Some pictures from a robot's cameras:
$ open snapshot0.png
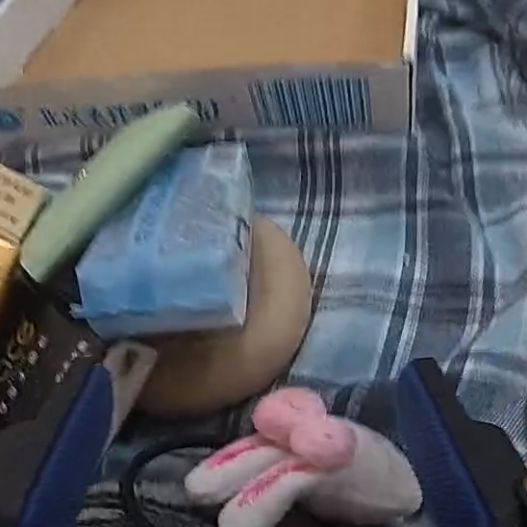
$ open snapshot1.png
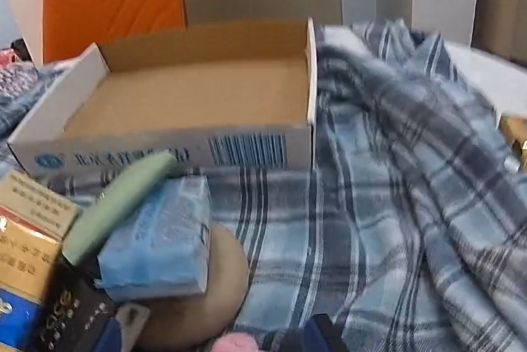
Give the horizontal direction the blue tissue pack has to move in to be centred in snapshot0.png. Right.
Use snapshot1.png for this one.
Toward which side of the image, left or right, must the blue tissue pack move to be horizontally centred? Right.
